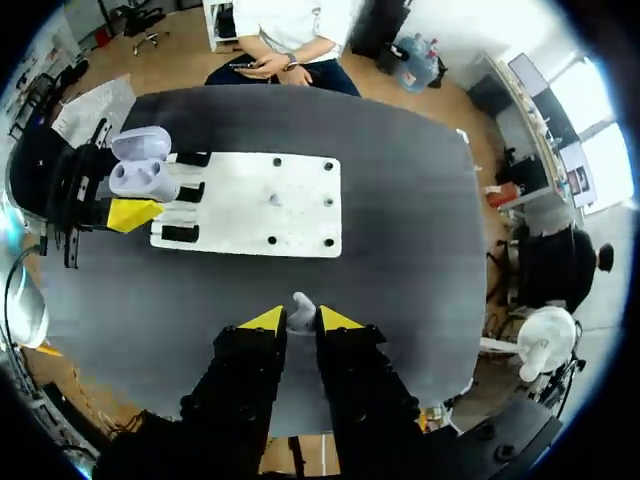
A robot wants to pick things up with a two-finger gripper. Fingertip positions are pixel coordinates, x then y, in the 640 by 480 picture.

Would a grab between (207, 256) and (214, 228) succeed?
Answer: No

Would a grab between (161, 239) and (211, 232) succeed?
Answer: Yes

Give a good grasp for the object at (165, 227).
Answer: [[184, 250], [186, 221]]

